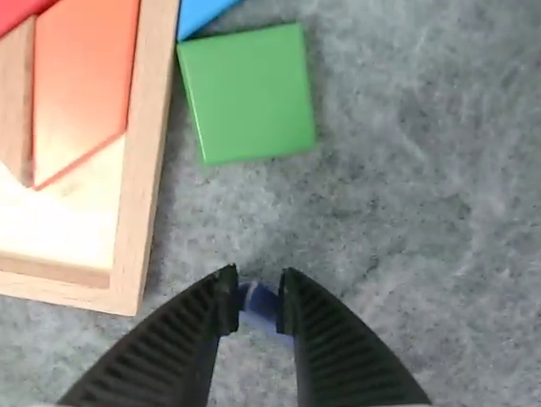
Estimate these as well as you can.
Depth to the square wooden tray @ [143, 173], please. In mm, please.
132 millimeters
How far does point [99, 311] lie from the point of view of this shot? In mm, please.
160 millimeters
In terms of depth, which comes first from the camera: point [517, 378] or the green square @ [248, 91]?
the green square @ [248, 91]
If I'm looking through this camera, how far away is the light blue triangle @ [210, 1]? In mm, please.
117 millimeters
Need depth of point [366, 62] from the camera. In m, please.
0.130 meters
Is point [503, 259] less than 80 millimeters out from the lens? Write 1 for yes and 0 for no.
0
